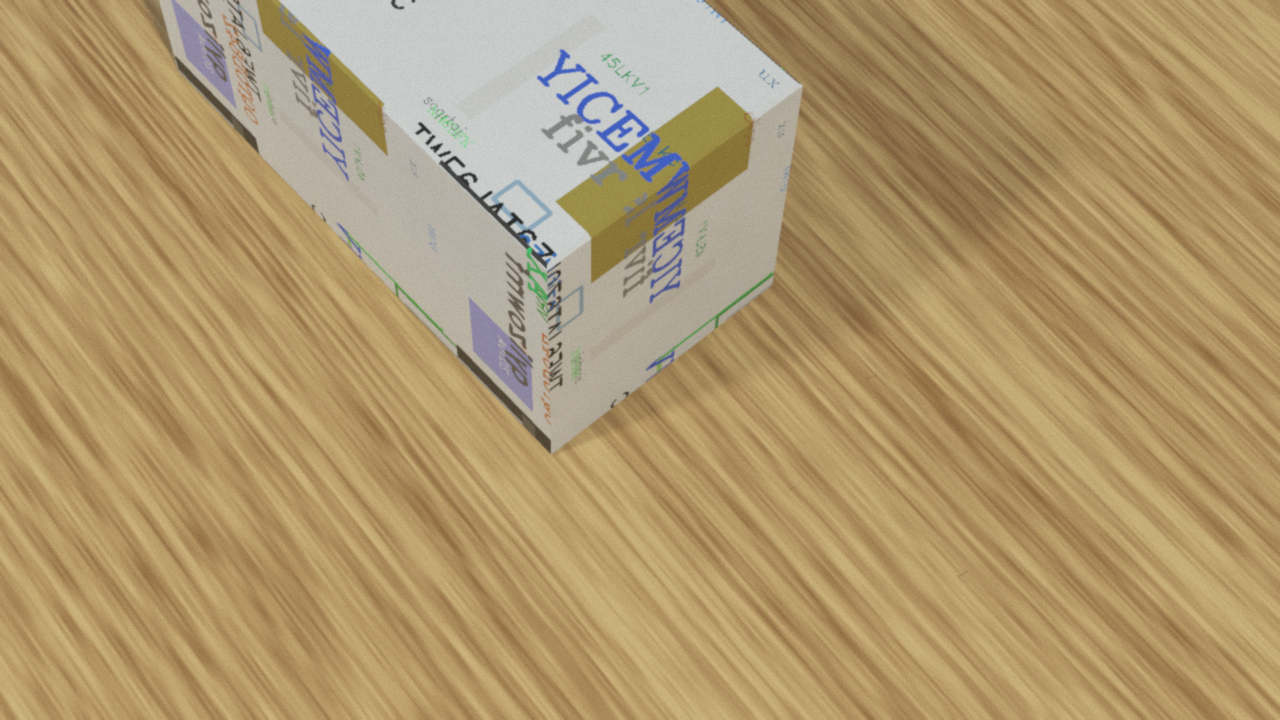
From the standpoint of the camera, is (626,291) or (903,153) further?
(903,153)

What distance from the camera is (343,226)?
0.430 m

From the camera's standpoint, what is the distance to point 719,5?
472 mm

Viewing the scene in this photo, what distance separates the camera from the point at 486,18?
1.242ft

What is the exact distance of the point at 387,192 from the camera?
394mm

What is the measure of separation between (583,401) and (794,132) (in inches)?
2.67

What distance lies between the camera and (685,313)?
1.344 ft

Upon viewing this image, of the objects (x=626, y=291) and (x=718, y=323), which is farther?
(x=718, y=323)

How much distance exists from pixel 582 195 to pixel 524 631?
0.089 m

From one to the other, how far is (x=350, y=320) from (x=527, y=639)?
0.081 metres

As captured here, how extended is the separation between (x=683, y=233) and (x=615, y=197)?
1.04 inches

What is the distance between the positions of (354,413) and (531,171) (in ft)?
0.263

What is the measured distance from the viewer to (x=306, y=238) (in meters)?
0.437

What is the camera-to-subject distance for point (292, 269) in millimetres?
433

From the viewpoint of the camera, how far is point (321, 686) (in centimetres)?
38.6

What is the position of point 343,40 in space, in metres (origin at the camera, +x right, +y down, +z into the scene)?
(-0.055, -0.059, 0.375)

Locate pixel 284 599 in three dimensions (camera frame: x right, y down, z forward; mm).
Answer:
(-69, 46, 395)

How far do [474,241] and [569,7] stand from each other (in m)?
0.048

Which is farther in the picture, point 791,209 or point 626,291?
point 791,209

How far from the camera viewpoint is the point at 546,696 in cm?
38.6

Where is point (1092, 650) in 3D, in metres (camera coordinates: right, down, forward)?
(0.088, 0.056, 0.394)
